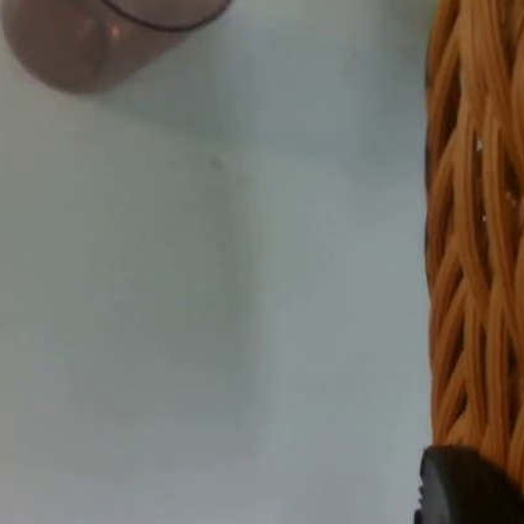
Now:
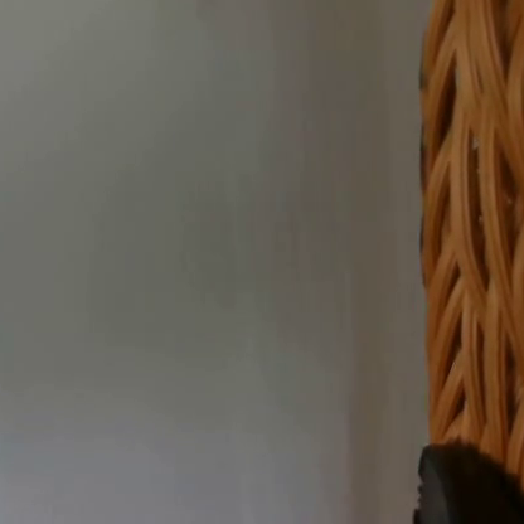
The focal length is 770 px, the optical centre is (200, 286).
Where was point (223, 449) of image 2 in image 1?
[235, 389]
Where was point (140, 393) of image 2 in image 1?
[198, 354]
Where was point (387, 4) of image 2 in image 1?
[313, 193]
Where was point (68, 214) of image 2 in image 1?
[173, 269]
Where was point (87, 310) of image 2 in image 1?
[178, 312]
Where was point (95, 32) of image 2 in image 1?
[188, 197]
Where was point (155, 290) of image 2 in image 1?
[207, 308]
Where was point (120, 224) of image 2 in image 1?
[193, 276]
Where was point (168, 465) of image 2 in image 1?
[209, 391]
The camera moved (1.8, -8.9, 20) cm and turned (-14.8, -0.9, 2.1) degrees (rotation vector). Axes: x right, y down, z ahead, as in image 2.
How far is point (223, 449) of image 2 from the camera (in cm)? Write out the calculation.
In image 1: (235, 389)
Lens distortion: small
Without the rotation = (235, 389) rotated by (14.8, 0.9, -2.1) degrees = (247, 187)
Disparity in y = 187 - 449 = -262 px
Pixels from centre = 187 - 286 = -99 px
Depth = (focal length * move down - pixels from centre * move ahead) / disparity = (770 * (-8.9) - (-99) * 20) / (-262) = (-6853 - (-1980)) / (-262) = -4873 / (-262) = 18.6 cm
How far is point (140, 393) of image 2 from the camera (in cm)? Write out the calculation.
In image 1: (198, 354)
Lens distortion: small
Without the rotation = (198, 354) rotated by (14.8, 0.9, -2.1) degrees = (209, 153)
Disparity in y = 153 - 393 = -240 px
Pixels from centre = 153 - 286 = -133 px
Depth = (focal length * move down - pixels from centre * move ahead) / disparity = (770 * (-8.9) - (-133) * 20) / (-240) = (-6853 - (-2660)) / (-240) = -4193 / (-240) = 17.5 cm
